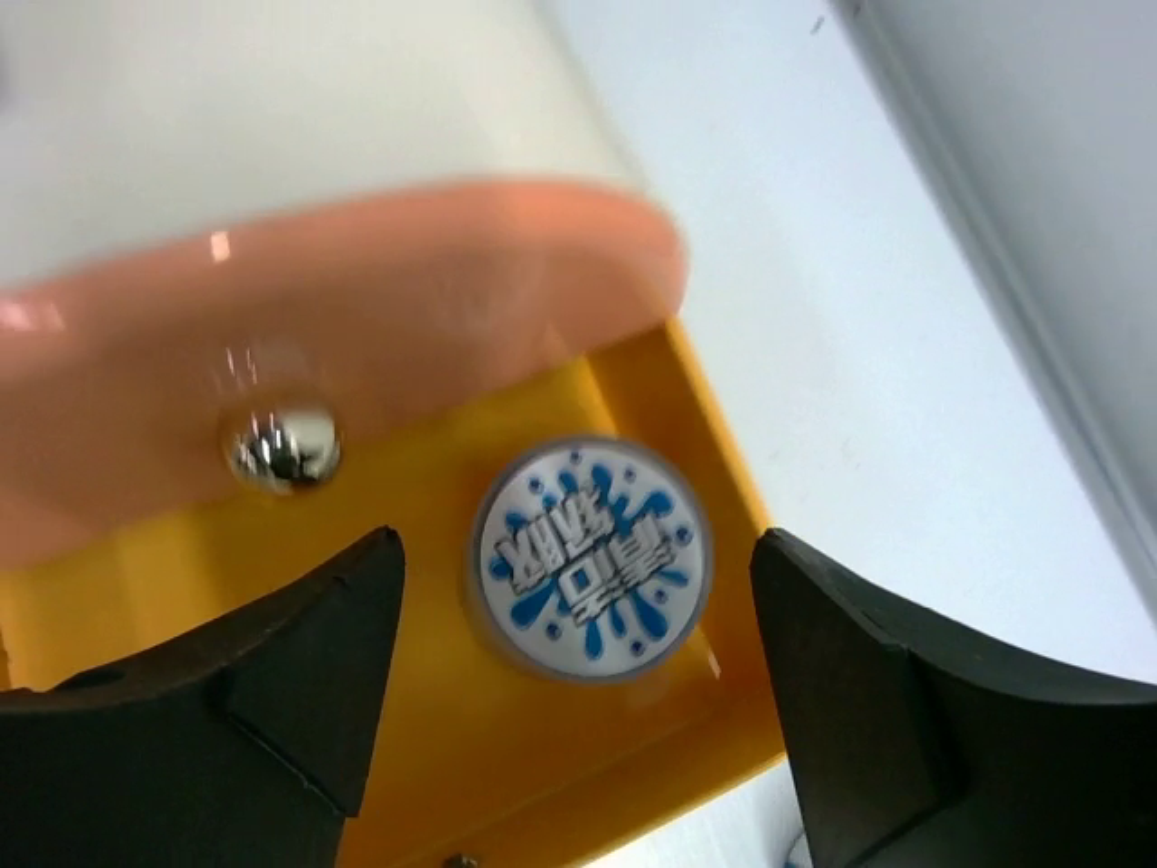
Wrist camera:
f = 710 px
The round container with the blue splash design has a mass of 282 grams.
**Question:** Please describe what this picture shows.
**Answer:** A black two-fingered gripper is over an open orange drawer-like compartment holding a round container with a white lid marked with blue splashes and raised characters, with a shiny knob nearby.

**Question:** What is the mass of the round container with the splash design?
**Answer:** 282 grams

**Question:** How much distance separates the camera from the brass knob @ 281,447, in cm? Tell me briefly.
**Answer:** Measured from the camera, the brass knob @ 281,447 is 12.8 cm away.

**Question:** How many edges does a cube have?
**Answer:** A cube has 12 edges.

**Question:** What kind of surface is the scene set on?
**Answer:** A plain white surface

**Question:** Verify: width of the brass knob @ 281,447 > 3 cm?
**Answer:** No

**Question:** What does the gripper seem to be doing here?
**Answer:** It seems to be putting a small item into an open compartment or taking it out.

